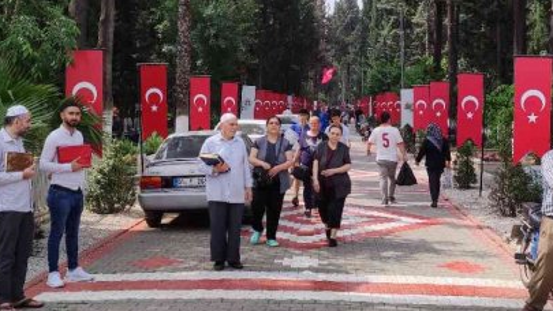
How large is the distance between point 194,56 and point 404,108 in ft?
27.2

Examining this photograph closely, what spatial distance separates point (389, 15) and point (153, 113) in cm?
5733

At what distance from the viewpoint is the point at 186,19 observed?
22617 millimetres

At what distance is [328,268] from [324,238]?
2315mm

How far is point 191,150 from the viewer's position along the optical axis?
13.4 m

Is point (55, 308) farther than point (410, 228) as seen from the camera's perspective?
No

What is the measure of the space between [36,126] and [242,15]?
2504 centimetres

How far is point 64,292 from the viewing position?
27.9ft

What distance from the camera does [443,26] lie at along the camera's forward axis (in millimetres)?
54088

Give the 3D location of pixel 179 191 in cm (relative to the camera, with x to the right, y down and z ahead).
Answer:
(-145, 54, 1242)

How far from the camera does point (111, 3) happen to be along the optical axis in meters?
22.4

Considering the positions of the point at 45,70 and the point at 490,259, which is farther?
the point at 45,70

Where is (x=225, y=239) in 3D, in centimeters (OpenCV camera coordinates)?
(-59, 99, 966)

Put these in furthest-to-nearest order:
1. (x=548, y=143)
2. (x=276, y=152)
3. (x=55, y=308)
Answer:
(x=548, y=143) > (x=276, y=152) > (x=55, y=308)

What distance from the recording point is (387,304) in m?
8.02

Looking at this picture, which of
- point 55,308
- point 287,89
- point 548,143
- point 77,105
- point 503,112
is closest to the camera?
point 55,308

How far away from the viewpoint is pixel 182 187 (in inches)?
489

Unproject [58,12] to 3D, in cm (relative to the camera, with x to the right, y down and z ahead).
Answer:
(-387, -254, 1470)

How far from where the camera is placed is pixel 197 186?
12420mm

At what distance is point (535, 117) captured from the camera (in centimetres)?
1335

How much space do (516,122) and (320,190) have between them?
4.07 meters

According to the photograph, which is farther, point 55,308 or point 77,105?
point 77,105

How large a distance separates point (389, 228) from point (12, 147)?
24.3ft
